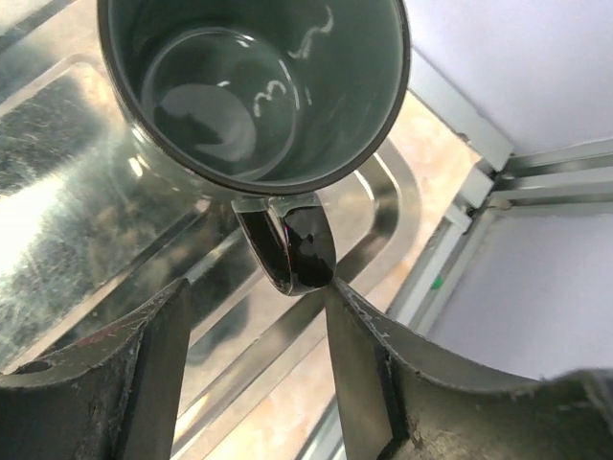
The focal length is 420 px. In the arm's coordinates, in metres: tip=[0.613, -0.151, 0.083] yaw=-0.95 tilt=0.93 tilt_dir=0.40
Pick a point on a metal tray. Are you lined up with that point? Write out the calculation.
Metal tray: at (28, 235)
Spot straight below the gripper: (228, 278)
Offset right in the image ≈ -0.088 m
Offset up in the image ≈ 0.020 m
Image right, in the arm's axes = (cos(yaw), sin(yaw)) = (cos(-0.95), sin(-0.95)) = (0.582, -0.813)
Image up, in the arm's axes = (-sin(yaw), cos(yaw)) = (0.813, 0.582)
Move = offset right × image right + offset up × image up = -0.088 × (0.582, -0.813) + 0.020 × (0.813, 0.582) = (-0.035, 0.083) m
Target = tip + move = (0.613, -0.151) + (-0.035, 0.083) = (0.578, -0.068) m
Distance to move = √((-0.035)² + 0.083²) = 0.090 m
Lined up (within 0.02 m)? 0.090 ≥ 0.02, so no
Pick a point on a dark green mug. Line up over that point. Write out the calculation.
Dark green mug: at (261, 83)
Spot straight below the gripper: (228, 278)
Offset right in the image ≈ 0.003 m
Offset up in the image ≈ 0.080 m
Image right, in the arm's axes = (cos(yaw), sin(yaw)) = (cos(-0.95), sin(-0.95)) = (0.582, -0.813)
Image up, in the arm's axes = (-sin(yaw), cos(yaw)) = (0.813, 0.582)
Move = offset right × image right + offset up × image up = 0.003 × (0.582, -0.813) + 0.080 × (0.813, 0.582) = (0.067, 0.044) m
Target = tip + move = (0.613, -0.151) + (0.067, 0.044) = (0.680, -0.107) m
Distance to move = √(0.067² + 0.044²) = 0.080 m
Lined up before moving (within 0.02 m)? 0.080 ≥ 0.02, so no
